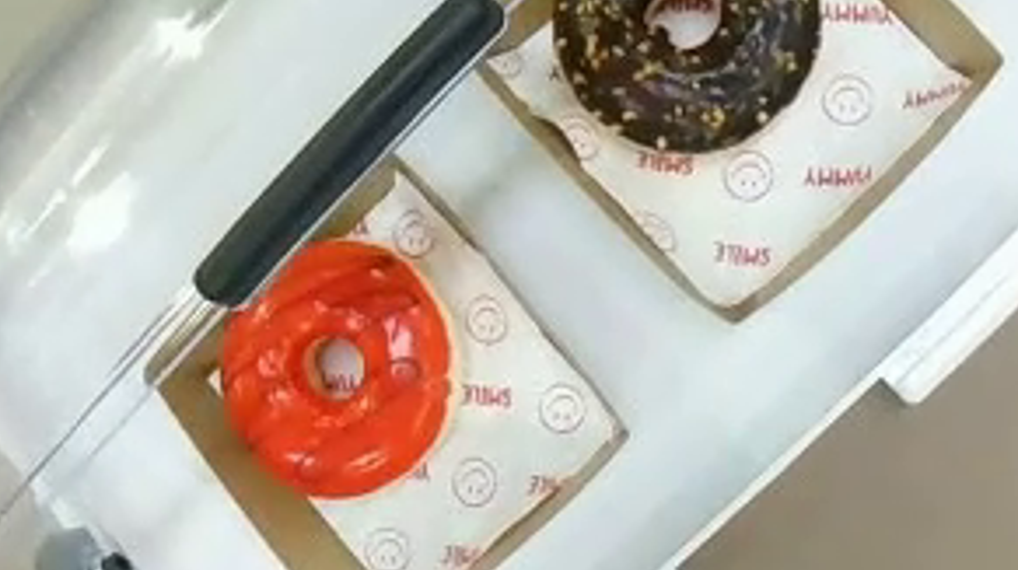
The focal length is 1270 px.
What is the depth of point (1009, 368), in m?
0.432
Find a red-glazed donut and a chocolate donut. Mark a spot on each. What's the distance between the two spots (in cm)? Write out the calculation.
Red-glazed donut: at (330, 442), depth ~ 44.9 cm
Chocolate donut: at (680, 99), depth ~ 42.5 cm
Difference in the image plane ~ 17.1 cm
Depth difference = 44.9 - 42.5 = 2.4 cm
Total distance = sqrt(difference in the image plane**2 + depth difference**2) = sqrt(17.1**2 + 2.4**2) = 17.3 cm
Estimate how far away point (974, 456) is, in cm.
43.5
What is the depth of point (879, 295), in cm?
43.5
